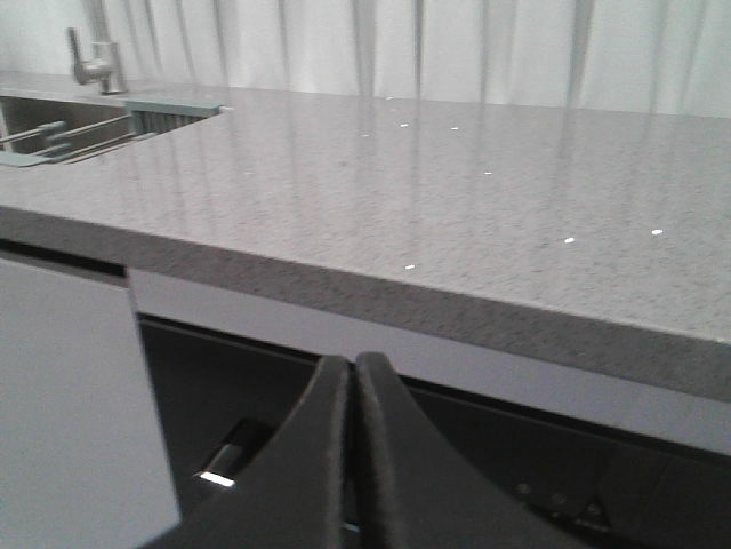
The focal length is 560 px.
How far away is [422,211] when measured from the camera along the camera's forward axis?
0.48 meters

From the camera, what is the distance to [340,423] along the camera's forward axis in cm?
8.8

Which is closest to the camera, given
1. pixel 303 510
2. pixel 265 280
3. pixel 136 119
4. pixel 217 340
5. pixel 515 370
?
pixel 303 510

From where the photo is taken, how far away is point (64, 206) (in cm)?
51.6

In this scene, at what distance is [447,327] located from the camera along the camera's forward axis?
0.38 meters

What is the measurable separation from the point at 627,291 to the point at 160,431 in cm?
46.3

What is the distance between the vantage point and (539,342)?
353mm

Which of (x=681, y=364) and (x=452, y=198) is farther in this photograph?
(x=452, y=198)

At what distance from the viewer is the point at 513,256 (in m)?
0.40

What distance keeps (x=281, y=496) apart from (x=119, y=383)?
567 millimetres

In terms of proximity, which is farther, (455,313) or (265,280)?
(265,280)

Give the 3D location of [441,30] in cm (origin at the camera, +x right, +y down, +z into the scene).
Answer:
(14.6, -35.3, 90.0)

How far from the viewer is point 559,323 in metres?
0.34

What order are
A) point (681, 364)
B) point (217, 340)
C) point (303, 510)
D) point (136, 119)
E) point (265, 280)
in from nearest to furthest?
point (303, 510)
point (681, 364)
point (265, 280)
point (217, 340)
point (136, 119)

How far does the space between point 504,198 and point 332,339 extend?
204 millimetres

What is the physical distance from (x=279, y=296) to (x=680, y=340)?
0.26 metres

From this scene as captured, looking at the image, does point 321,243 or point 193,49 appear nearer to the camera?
point 321,243

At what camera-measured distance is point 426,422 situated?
89mm

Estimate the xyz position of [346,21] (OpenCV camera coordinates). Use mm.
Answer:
(-5, -396, 970)

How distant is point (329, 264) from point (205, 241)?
10.8 cm

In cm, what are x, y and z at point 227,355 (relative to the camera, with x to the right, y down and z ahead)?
(-10.5, 9.0, 48.8)

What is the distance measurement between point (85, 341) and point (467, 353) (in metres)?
0.39

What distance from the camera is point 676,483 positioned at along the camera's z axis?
14.50 inches
